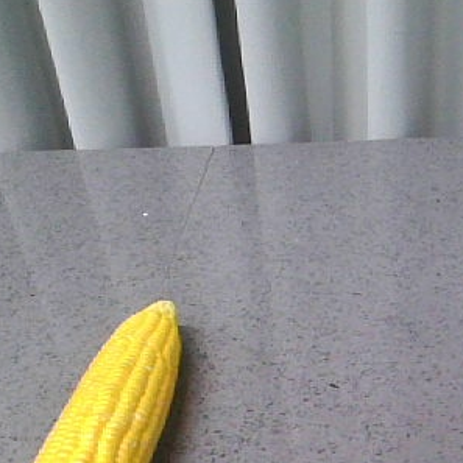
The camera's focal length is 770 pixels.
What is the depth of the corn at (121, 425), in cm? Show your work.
Actual span ~ 4.5 cm
Edge pixels: (67, 404), (157, 439)
Span in the image = sqrt((157 - 67)**2 + (439 - 404)**2) = 97 px
Depth = focal length * actual span / span in the image = 770 * 4.5 / 97 = 35.7 cm
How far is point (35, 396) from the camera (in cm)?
44.1
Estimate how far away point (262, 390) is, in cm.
44.1
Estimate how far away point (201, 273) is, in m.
0.547
